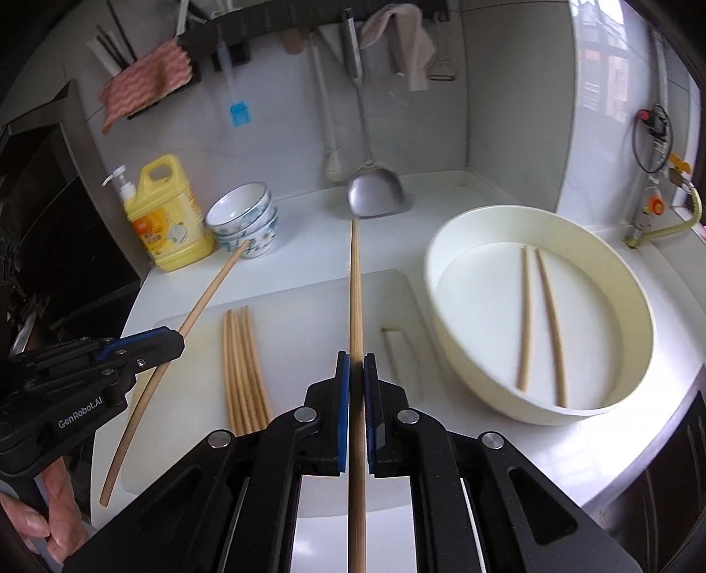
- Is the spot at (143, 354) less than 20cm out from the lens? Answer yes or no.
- Yes
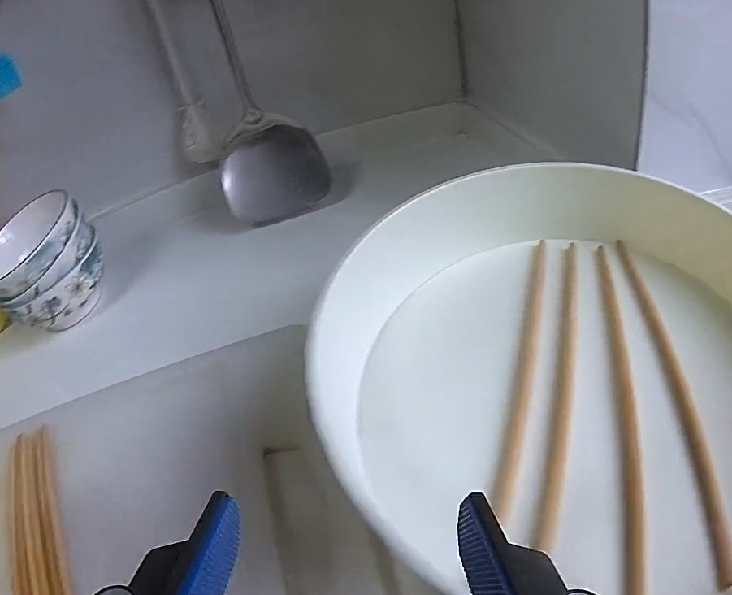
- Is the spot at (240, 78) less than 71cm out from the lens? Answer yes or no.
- Yes
